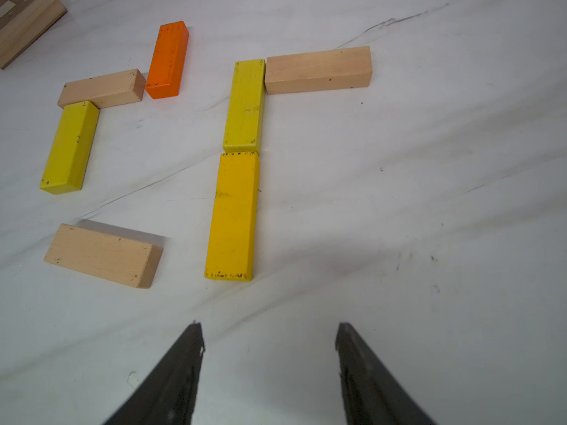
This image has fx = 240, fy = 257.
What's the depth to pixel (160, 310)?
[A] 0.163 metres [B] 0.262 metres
A
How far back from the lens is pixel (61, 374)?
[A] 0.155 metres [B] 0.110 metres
A
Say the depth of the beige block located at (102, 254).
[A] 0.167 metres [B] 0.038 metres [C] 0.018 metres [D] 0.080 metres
A
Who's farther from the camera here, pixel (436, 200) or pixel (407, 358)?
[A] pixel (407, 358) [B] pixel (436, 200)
B
